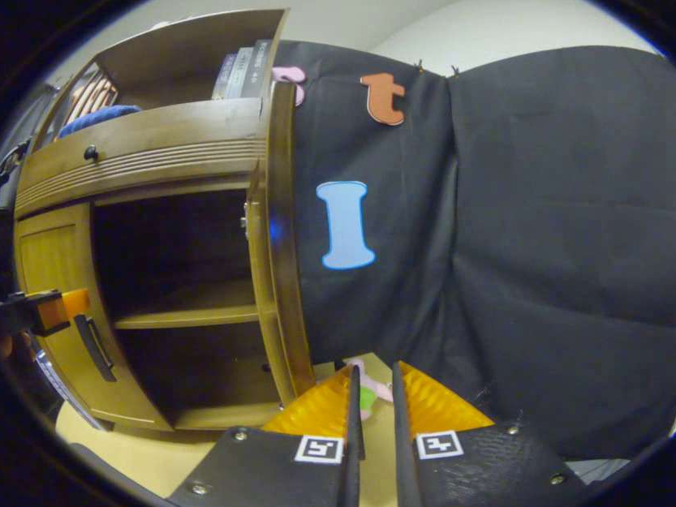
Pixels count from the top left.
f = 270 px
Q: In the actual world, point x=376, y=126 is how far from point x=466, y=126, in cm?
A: 38.8 cm
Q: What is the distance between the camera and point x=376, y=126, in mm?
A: 832 mm
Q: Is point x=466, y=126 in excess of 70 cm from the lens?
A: yes
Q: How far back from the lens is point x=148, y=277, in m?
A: 0.591 m
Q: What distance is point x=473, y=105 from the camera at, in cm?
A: 79.9 cm
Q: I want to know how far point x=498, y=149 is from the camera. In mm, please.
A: 742 mm
